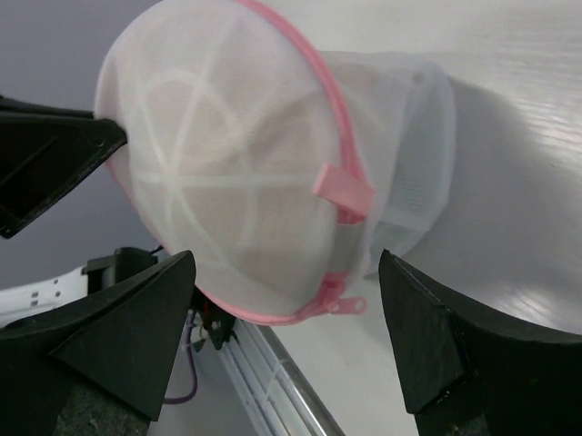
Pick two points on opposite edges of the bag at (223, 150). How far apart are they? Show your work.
Actual size ≈ 21.1 cm
Endpoints: (96, 107), (432, 223)
Size in the image = sqrt((432 - 96)^2 + (223 - 107)^2) = 355 px
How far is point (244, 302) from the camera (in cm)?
16.7
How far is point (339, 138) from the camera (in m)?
0.13
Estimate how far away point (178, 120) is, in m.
0.14
